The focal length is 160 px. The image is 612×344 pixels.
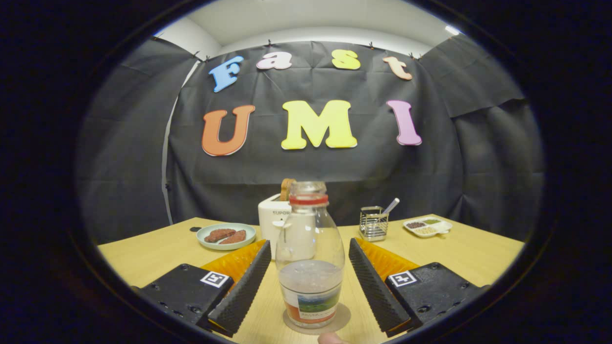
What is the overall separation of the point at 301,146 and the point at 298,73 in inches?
20.48

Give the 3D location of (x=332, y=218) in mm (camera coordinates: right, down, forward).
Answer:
(111, 224, 641)

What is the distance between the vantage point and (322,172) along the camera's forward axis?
665 mm

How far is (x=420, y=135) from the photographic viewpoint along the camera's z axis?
0.678 m

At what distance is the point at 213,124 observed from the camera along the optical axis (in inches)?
28.57

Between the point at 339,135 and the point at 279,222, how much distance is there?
0.528 meters

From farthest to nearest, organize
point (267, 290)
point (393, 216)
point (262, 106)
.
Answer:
point (262, 106)
point (393, 216)
point (267, 290)

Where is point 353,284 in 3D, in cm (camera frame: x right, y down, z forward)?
(8.1, 22.2, 20.1)

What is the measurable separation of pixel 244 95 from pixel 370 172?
2.582 ft

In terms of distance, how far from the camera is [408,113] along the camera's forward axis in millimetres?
690

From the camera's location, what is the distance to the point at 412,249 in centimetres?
28.5

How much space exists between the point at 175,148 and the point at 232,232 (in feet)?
2.300

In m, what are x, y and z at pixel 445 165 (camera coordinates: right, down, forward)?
(0.783, -0.055, 0.655)

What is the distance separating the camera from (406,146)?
672mm

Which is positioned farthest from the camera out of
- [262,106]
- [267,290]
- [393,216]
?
[262,106]

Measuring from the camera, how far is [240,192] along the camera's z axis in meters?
0.670

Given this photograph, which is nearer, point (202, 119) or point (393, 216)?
point (393, 216)

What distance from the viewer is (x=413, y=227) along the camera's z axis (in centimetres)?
41.4

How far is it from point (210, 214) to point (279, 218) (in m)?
0.581

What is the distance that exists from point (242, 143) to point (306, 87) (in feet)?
1.518

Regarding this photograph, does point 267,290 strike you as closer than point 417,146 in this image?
Yes

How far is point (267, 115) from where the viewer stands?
0.718 m
